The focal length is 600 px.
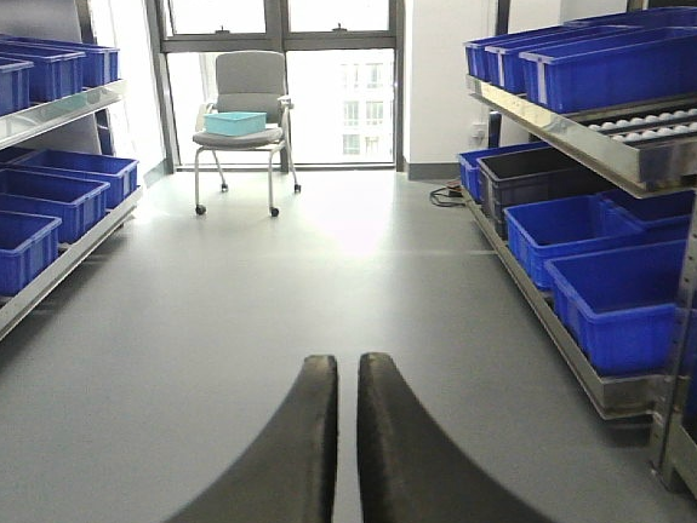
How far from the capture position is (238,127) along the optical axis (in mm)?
3384

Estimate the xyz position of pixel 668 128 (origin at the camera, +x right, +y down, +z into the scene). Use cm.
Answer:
(74.5, -31.0, 140.7)

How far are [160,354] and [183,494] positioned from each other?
68.9 cm

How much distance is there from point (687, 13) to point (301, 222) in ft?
6.633

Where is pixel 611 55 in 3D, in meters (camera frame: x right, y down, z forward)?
(0.700, -0.552, 1.604)

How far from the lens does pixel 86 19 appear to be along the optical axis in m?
2.961

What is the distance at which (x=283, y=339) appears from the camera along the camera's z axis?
2093 mm

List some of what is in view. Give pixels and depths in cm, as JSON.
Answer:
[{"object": "teal tray", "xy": [236, 122], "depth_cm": 336.6}, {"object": "wheeled chair", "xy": [241, 80], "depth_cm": 368.5}]

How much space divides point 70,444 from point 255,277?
44.74 inches

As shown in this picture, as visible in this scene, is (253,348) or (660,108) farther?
(253,348)

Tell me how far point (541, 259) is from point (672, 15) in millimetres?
1446

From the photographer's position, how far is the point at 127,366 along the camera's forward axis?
6.417 ft

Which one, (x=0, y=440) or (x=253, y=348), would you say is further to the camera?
(x=253, y=348)

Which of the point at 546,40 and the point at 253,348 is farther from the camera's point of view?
the point at 546,40

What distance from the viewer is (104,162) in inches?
118.71

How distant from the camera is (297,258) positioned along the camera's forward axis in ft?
9.207

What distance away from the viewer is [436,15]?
371.6 cm

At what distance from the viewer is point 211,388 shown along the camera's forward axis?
6.000ft
